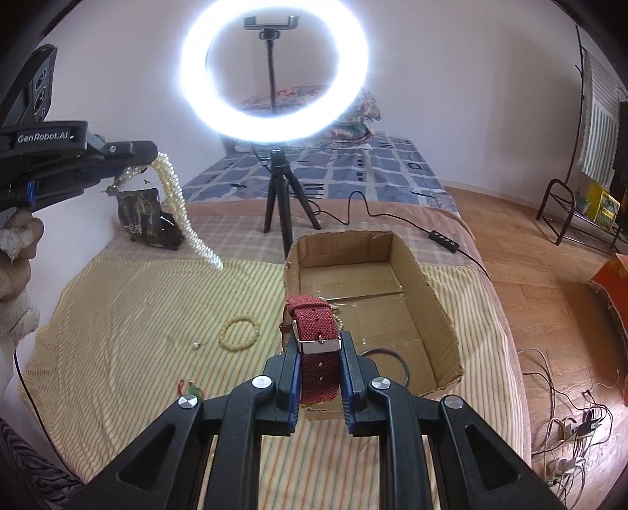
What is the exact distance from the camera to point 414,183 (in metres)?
0.75

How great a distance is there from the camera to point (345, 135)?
1.01 metres

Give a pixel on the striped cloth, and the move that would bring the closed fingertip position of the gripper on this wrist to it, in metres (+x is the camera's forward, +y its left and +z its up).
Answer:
(130, 314), offset (0.215, 0.346, -0.040)

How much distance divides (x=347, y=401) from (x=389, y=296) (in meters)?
0.30

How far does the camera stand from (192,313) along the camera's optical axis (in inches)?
13.75

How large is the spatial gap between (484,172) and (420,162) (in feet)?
2.95

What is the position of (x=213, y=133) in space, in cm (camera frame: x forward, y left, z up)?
(97.9, 51.5, 69.9)

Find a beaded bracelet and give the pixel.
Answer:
[240,334]

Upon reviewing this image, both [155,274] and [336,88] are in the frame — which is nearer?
[336,88]

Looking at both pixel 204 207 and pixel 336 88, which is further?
pixel 204 207

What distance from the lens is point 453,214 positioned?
1.811 feet

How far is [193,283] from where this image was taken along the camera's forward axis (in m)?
0.40

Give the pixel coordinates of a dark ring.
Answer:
[403, 363]

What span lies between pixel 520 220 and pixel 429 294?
1.61 meters

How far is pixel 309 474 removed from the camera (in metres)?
0.18

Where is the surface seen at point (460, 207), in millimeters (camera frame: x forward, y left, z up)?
(1277, -902, 414)

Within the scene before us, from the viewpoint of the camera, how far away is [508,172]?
4.151ft

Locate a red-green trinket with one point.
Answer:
(190,388)

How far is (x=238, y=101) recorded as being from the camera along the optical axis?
1.10 meters

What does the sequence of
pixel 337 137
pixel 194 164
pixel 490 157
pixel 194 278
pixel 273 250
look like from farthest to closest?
pixel 490 157 → pixel 337 137 → pixel 194 164 → pixel 273 250 → pixel 194 278

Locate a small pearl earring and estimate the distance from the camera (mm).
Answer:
(195,345), 301 mm

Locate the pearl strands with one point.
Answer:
(177, 200)

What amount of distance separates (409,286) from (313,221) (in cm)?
25.2
